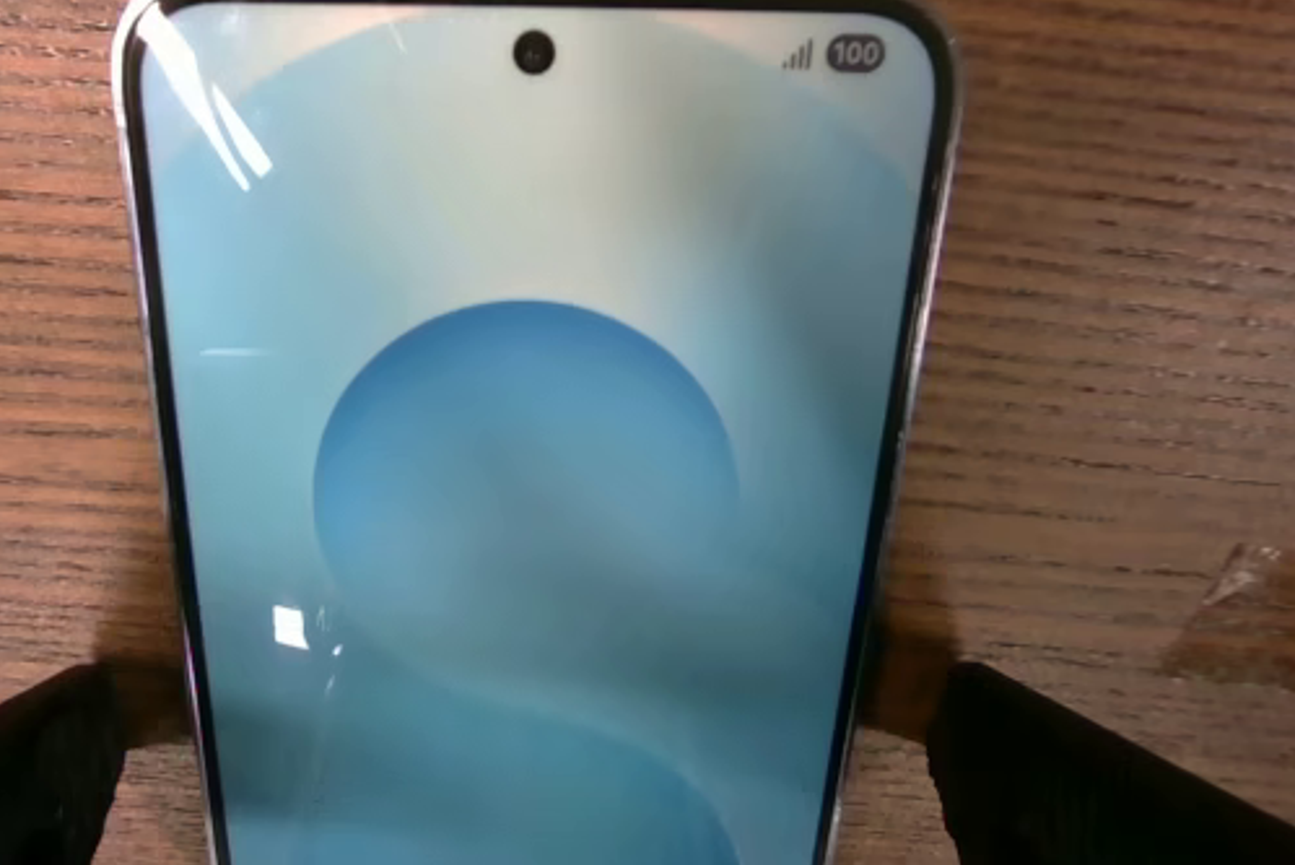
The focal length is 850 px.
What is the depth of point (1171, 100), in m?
0.077
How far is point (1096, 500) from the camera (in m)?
0.089
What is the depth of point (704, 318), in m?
0.079
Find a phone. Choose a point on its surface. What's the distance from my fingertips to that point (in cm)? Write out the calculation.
Where the fingertips would meet: at (525, 708), depth ≈ 9.5 cm
Phone: at (535, 209), depth ≈ 7.5 cm
Forward = object depth - fingertip depth = 7.5 - 9.5 = -2.0 cm
Right of the fingertips ≈ 0.1 cm
Down from the fingertips ≈ -5.2 cm
Distance = √(forward² + right² + down²) = √((-2.0)² + 0.1² + (-5.2)²) = 5.6 cm
